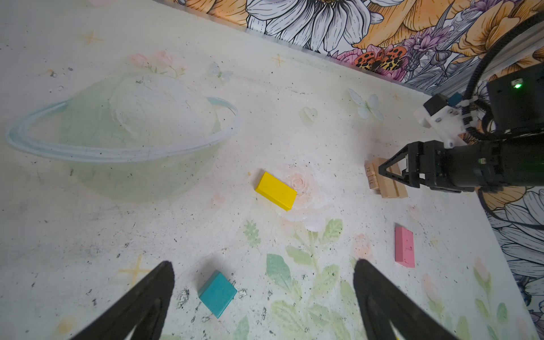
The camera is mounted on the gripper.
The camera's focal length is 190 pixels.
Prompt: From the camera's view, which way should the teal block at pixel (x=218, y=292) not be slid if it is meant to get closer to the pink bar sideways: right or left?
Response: left

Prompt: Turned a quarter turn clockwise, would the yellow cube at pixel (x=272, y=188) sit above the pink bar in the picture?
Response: yes

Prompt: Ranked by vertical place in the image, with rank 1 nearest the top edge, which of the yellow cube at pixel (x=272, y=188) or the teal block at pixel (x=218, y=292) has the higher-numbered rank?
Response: the teal block

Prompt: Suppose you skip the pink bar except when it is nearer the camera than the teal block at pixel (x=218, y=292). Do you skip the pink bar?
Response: yes

